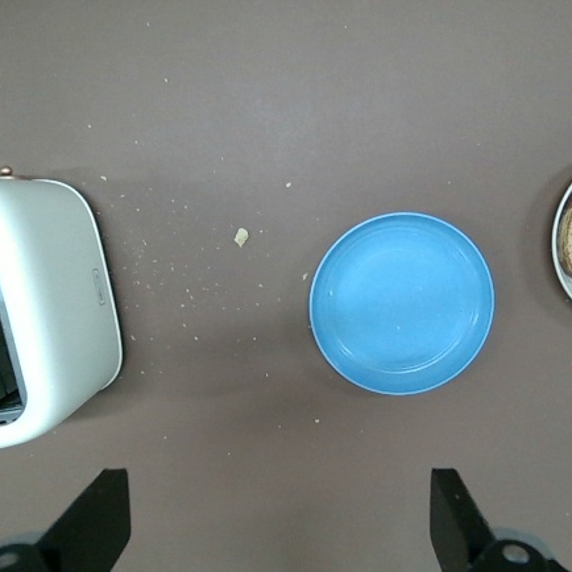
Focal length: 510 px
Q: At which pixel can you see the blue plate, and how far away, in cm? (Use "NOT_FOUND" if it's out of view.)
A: (402, 303), 56.7 centimetres
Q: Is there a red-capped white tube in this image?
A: Nope
